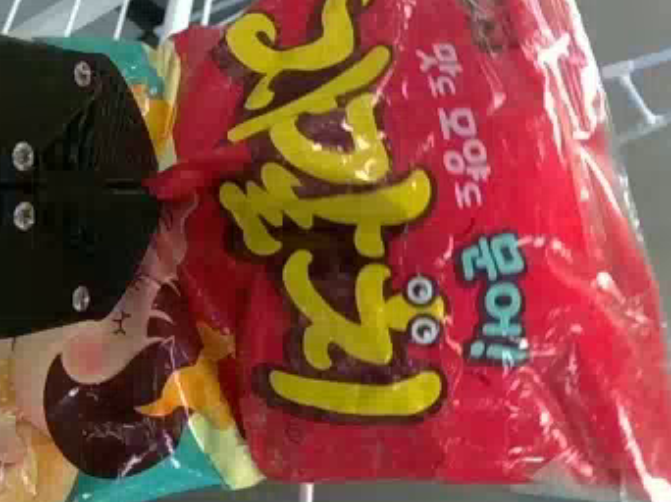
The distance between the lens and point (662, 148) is 1.3 meters.
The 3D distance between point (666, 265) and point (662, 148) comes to 0.2 meters.
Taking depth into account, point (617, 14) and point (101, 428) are 1.6 meters apart.
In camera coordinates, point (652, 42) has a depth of 1.5 meters.
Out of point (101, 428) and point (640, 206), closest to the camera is point (101, 428).
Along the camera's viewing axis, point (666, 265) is 1.3 meters out.
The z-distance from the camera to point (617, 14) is 1.6 meters.
